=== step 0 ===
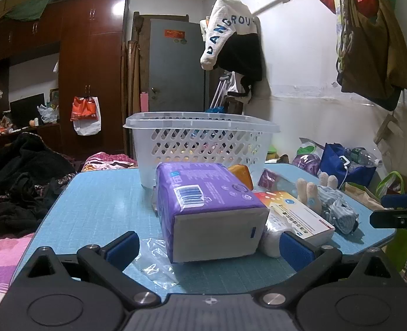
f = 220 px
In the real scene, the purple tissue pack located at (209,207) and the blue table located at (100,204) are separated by 0.23 m, point to point.
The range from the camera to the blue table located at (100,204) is 0.33 m.
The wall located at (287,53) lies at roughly 1.20 m from the camera.
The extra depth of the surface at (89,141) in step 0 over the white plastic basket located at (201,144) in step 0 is 1.94 m.
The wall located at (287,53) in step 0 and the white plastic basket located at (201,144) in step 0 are 1.20 m apart.
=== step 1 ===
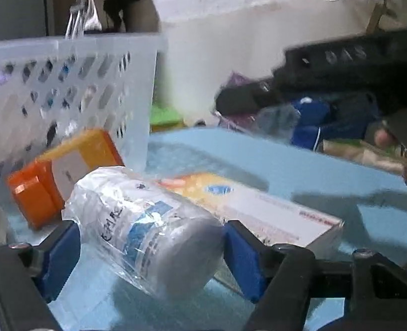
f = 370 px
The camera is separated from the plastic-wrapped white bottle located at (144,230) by 0.14 m.
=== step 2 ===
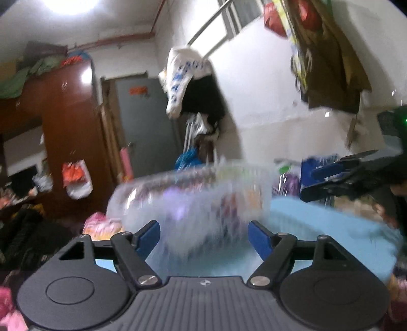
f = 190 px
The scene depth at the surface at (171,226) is 0.26 m.
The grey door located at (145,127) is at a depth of 2.59 m.
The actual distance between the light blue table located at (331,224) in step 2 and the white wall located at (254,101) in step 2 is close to 1.04 m.
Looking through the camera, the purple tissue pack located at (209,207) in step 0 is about 0.19 m away.
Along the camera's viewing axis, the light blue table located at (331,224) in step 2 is 0.32 m out.
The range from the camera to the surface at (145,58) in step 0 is 2.58 m.
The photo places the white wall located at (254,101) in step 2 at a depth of 1.15 m.
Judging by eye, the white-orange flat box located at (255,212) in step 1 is 0.21 m from the camera.
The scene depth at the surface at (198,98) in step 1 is 1.31 m.
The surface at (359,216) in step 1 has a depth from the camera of 0.26 m.
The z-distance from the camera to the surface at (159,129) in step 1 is 1.31 m.
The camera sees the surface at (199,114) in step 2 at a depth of 1.39 m.
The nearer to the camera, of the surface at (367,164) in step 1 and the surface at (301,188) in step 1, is the surface at (301,188) in step 1.
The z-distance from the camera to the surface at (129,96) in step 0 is 2.58 m.
